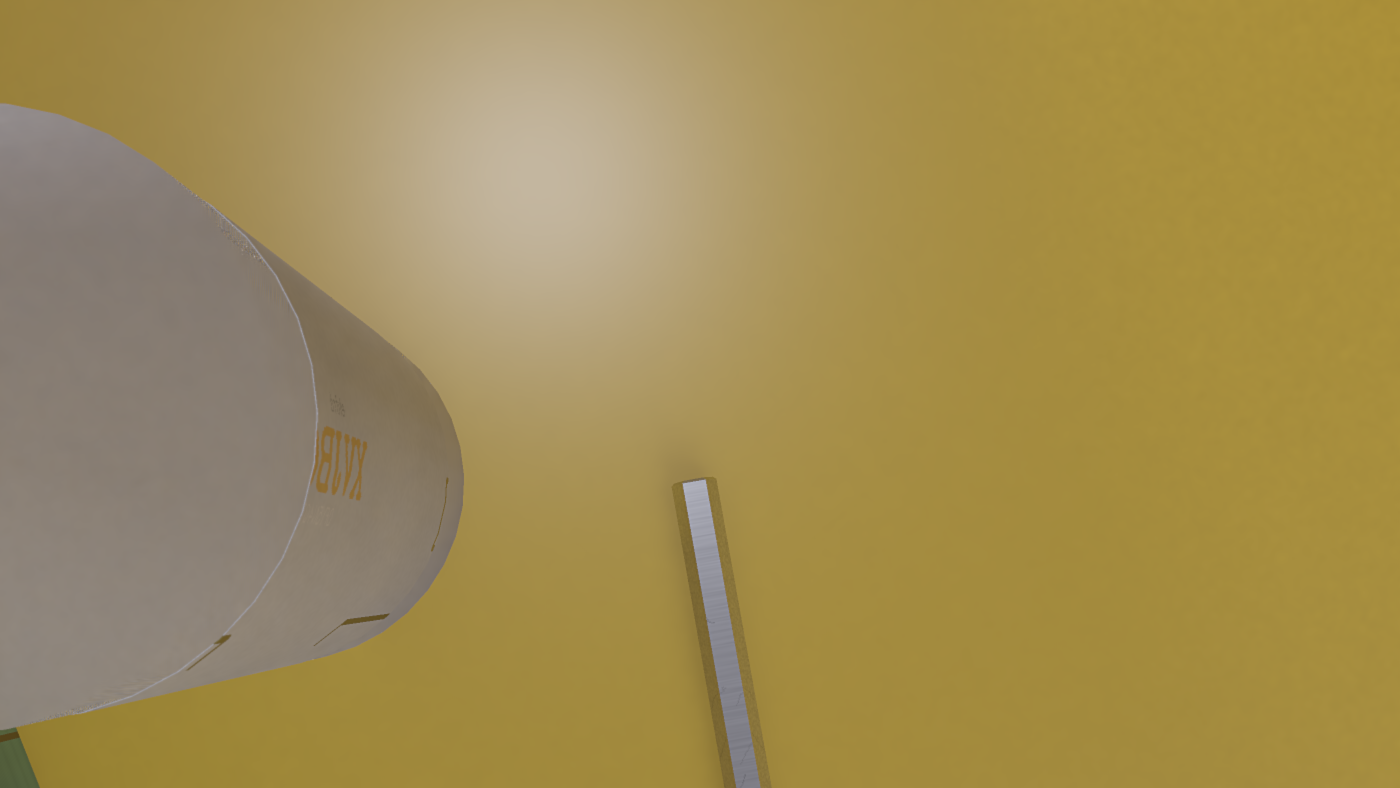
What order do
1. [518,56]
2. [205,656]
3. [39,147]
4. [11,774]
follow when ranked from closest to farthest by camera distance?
1. [39,147]
2. [205,656]
3. [11,774]
4. [518,56]

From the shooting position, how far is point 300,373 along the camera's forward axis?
0.132m

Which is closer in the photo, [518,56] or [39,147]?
[39,147]

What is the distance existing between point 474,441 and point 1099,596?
97 millimetres

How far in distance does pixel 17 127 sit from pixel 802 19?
142 millimetres

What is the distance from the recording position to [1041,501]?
0.737ft

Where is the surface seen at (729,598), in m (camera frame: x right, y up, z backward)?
(0.004, -0.030, -0.218)

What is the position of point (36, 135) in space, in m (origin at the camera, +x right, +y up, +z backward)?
(-0.052, 0.020, -0.116)

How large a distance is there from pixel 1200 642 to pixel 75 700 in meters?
0.163

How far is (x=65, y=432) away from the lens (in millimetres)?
102

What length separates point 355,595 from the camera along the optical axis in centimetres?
17.4

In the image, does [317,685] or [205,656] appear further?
[317,685]

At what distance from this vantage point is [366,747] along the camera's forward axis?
0.220 meters

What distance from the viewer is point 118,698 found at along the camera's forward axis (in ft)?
0.425

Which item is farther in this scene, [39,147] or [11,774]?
[11,774]

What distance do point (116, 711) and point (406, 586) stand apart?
2.12 inches

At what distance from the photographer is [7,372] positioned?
9.7 cm

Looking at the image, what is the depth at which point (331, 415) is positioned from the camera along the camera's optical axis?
0.464 ft

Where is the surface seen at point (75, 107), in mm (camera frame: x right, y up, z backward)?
(-97, 45, -231)

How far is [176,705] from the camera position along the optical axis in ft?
0.723

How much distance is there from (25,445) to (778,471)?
0.455 feet

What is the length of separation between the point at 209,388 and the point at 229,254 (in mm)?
13

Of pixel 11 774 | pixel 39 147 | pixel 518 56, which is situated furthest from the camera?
pixel 518 56
